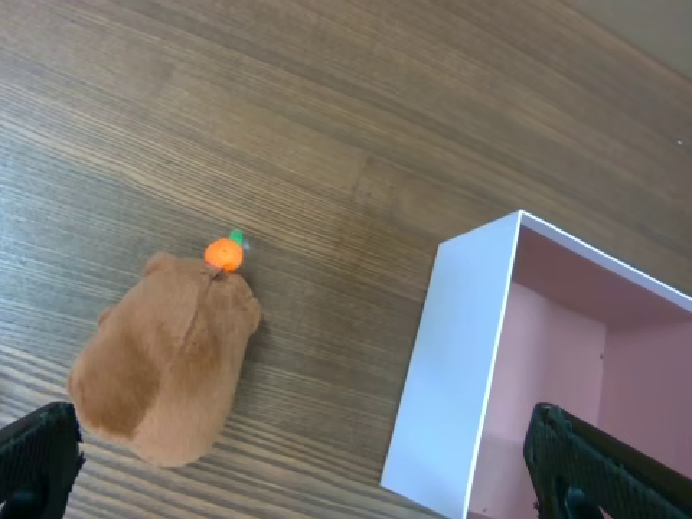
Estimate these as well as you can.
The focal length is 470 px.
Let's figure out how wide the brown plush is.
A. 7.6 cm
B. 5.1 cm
A. 7.6 cm
